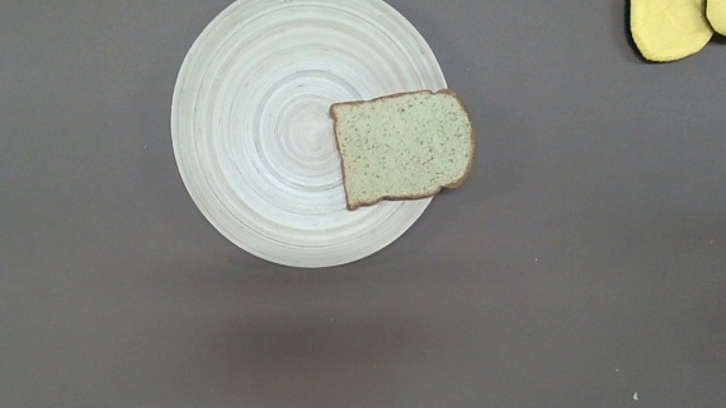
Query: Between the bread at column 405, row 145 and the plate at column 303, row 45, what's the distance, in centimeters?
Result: 15.2 cm
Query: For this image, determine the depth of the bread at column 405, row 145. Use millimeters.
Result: 512 mm
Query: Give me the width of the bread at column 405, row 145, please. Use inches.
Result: 5.4 in
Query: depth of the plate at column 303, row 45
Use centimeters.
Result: 52.1 cm
